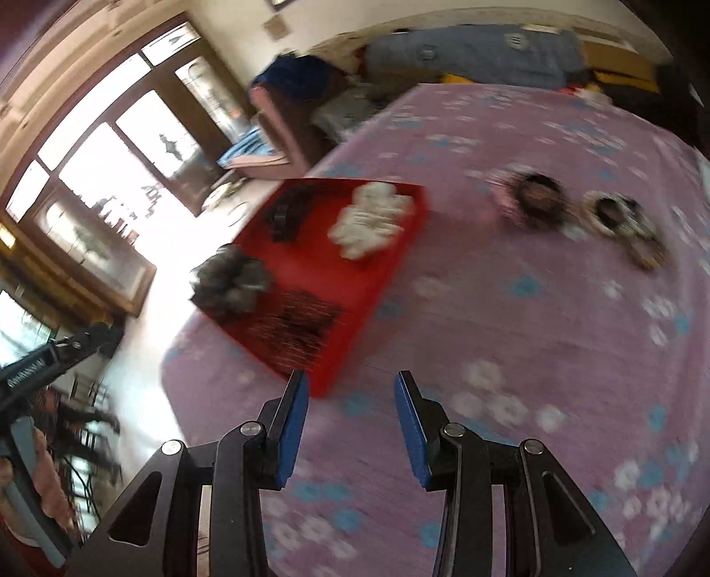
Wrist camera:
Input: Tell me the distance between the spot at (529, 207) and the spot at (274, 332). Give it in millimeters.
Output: about 266 mm
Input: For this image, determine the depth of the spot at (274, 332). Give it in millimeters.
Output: about 242 mm
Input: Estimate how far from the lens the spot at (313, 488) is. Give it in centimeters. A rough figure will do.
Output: about 18 cm
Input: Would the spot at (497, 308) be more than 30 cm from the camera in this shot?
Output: no
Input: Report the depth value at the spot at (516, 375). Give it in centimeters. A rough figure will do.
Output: about 17 cm
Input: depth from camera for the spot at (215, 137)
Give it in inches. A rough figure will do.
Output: about 105 in
